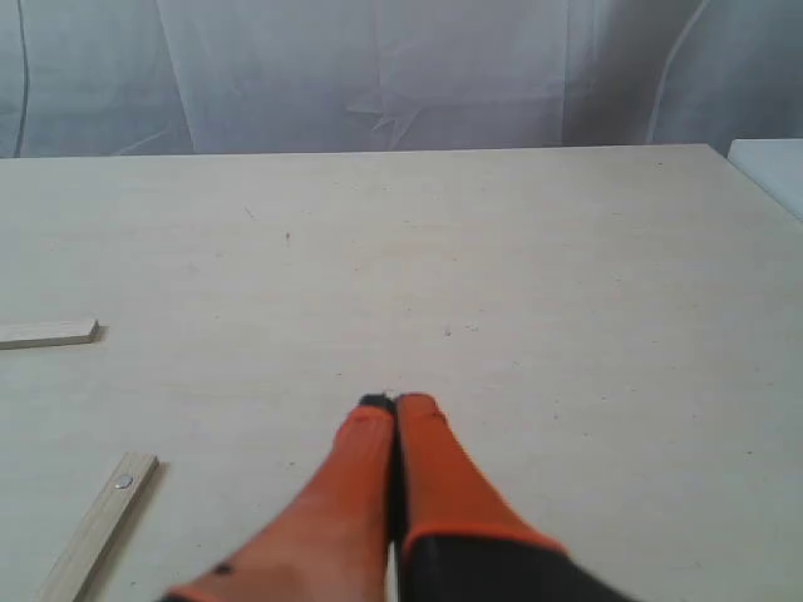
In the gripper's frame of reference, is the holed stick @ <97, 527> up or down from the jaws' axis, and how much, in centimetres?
15 centimetres down

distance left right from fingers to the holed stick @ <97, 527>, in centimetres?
14 centimetres to the left

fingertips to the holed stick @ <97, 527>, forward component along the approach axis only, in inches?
Approximately 5 inches

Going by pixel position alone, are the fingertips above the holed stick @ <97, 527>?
Yes

